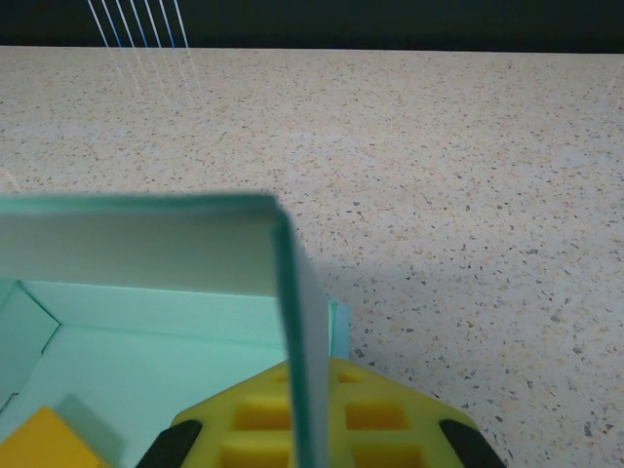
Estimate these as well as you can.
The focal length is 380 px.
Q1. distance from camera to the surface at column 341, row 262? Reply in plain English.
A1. In camera coordinates, the surface at column 341, row 262 has a depth of 0.22 m.

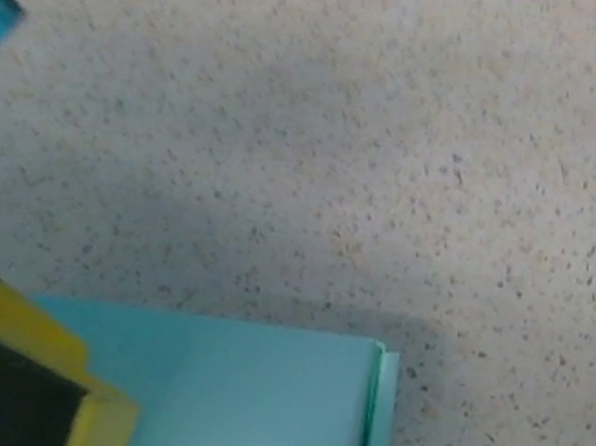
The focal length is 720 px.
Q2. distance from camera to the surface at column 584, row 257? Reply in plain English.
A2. In camera coordinates, the surface at column 584, row 257 has a depth of 0.29 m.

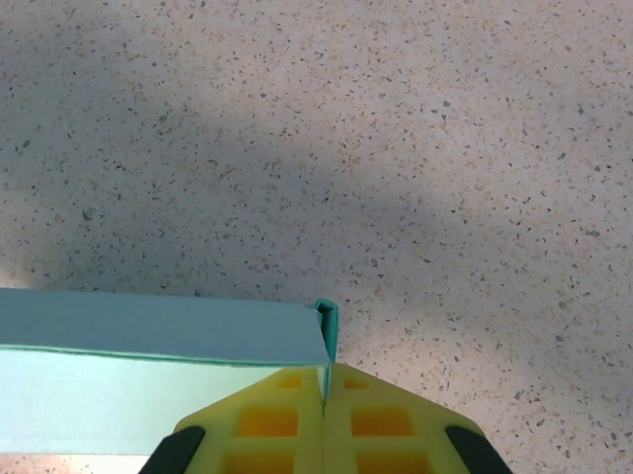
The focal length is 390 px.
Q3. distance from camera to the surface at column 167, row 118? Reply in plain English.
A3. In camera coordinates, the surface at column 167, row 118 has a depth of 0.24 m.

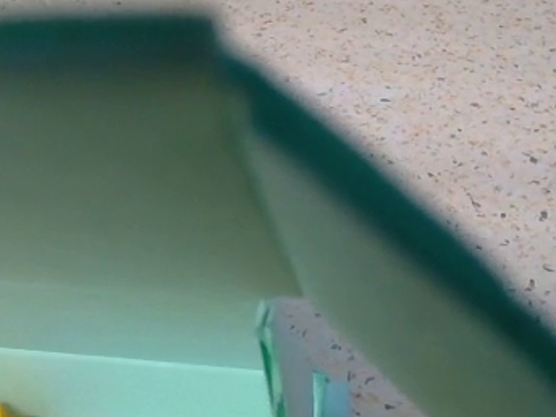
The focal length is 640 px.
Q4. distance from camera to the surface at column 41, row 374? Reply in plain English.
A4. In camera coordinates, the surface at column 41, row 374 has a depth of 0.16 m.

